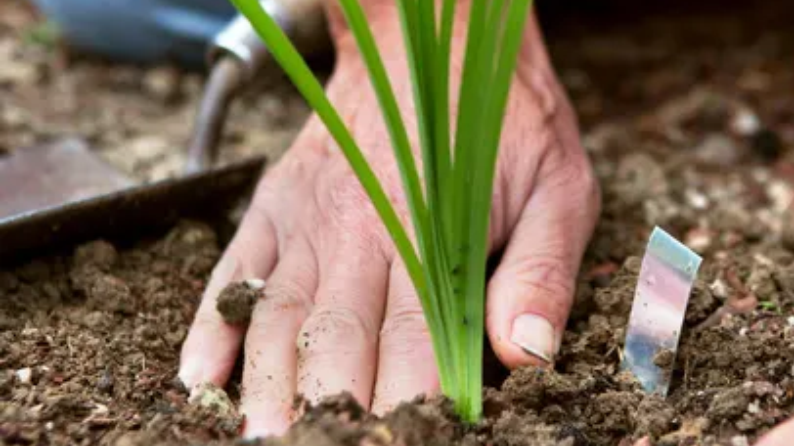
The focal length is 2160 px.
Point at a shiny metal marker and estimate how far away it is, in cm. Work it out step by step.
Location: (660, 310)
Edges: (644, 388), (673, 237)
Size in pixels = √((673 - 644)² + (388 - 237)²) = 154 px
Real size ≈ 4.0 cm
Depth = focal length × real size / size in pixels = 2160 × 4.0 / 154 = 56.1 cm
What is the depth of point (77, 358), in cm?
57.2
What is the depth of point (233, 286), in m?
0.58
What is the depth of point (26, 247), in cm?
60.0
